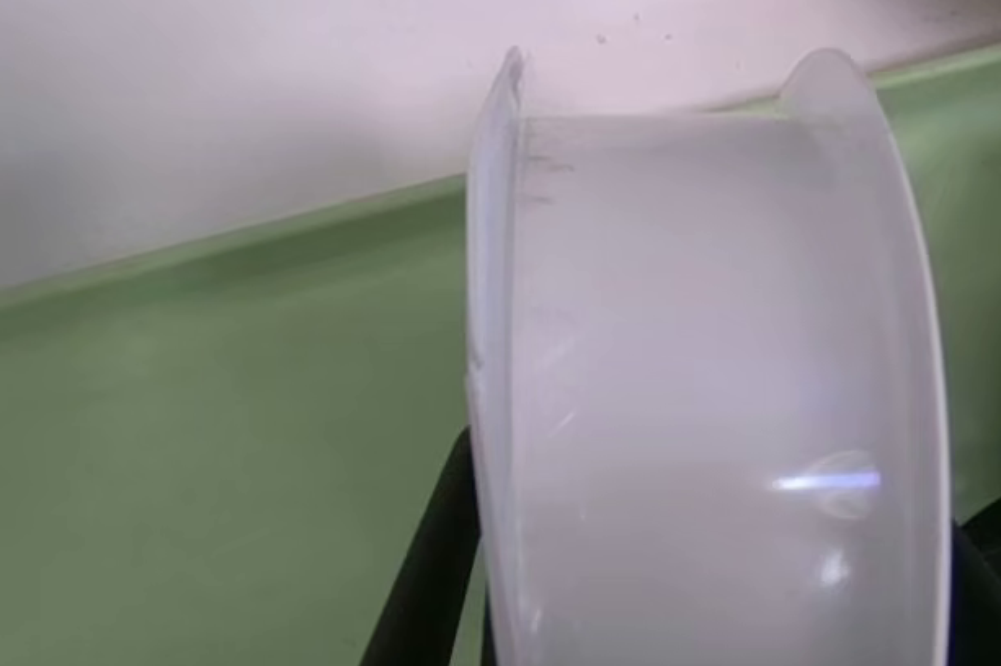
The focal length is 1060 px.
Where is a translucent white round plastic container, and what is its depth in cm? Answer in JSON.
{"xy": [701, 307], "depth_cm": 8.4}
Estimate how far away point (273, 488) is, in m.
0.181
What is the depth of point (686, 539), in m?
0.079
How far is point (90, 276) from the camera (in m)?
0.176
